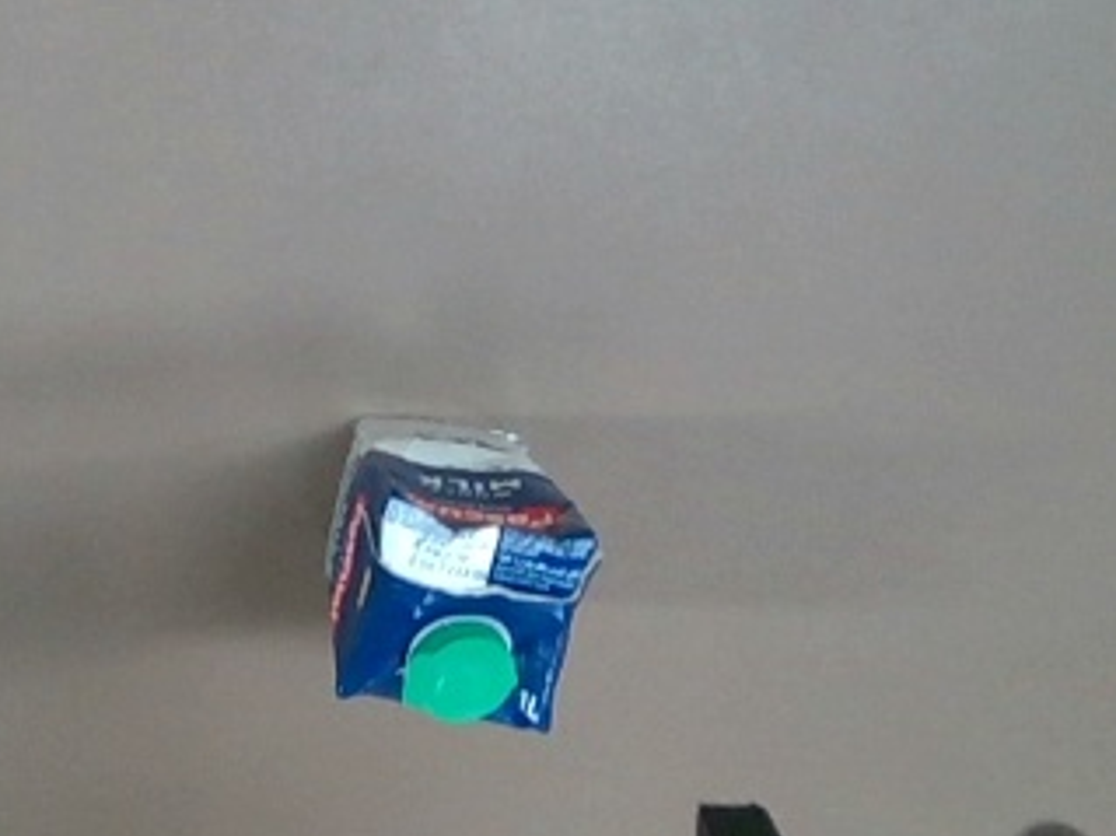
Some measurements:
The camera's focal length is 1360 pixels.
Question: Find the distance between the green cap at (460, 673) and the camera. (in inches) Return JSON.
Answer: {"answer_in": 15.7}

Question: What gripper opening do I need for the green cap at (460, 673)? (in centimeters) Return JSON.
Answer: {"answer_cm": 3.2}

